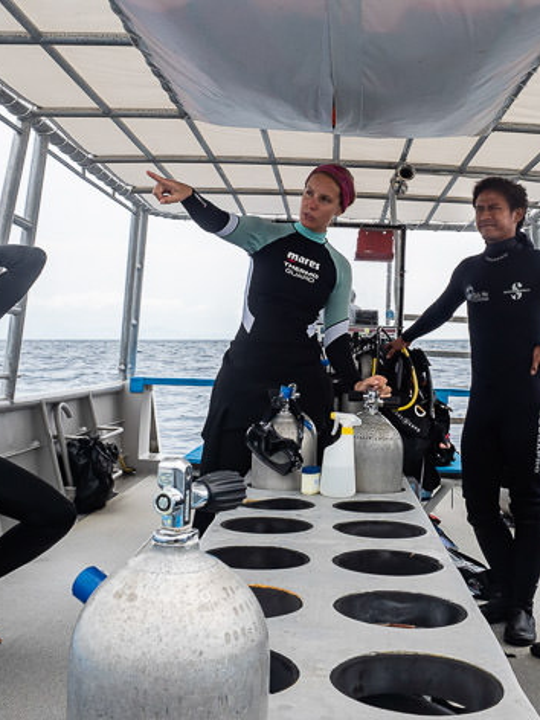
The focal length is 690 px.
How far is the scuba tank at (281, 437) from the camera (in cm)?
186.8
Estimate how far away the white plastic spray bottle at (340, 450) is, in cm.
186.6
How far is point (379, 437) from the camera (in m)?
1.94
